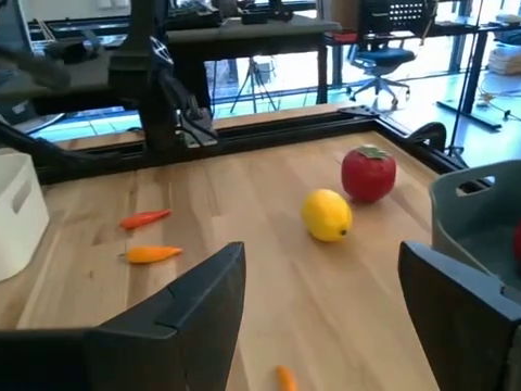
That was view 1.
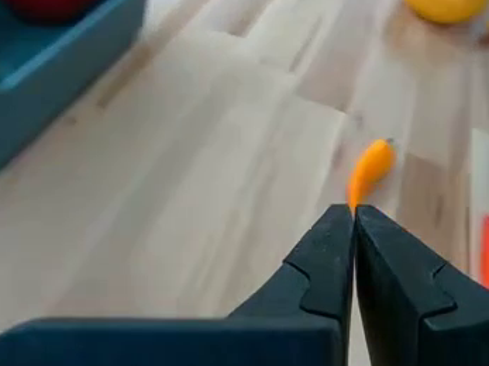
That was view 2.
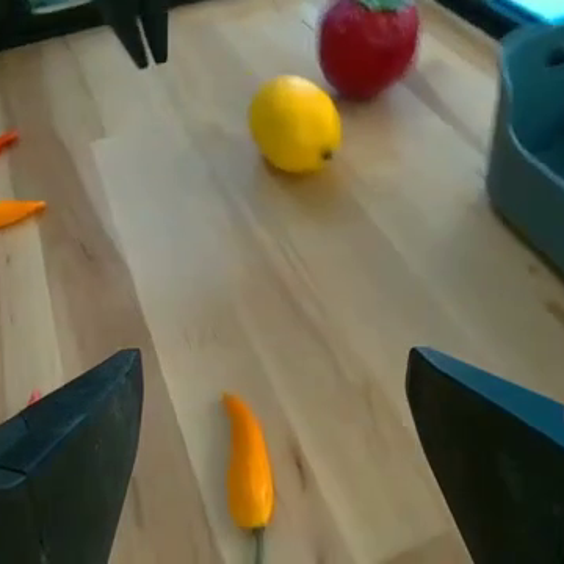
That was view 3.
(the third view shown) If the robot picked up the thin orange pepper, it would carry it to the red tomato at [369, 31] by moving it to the right in the frame.
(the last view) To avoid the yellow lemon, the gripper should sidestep left.
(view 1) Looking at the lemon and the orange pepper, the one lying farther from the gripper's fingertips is the orange pepper.
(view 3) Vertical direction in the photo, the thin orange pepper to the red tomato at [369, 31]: up.
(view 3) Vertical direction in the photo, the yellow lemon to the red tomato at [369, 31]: up.
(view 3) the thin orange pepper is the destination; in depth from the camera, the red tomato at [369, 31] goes closer
